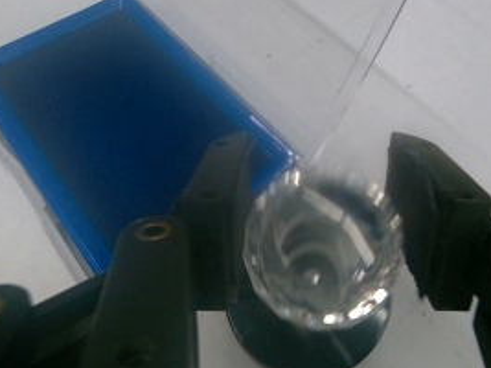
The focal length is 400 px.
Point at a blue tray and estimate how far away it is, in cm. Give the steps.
Pixel: (105, 103)
Endpoints: (32, 179), (203, 63)
Apparent span = √((203 - 32)² + (179 - 63)²) = 207 px
Physical span ≈ 8.3 cm
Distance from the camera = focal length × physical span / apparent span = 400 × 8.3 / 207 = 16.0 cm
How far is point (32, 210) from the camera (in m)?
0.158
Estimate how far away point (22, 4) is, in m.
0.217
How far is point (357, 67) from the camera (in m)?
0.208
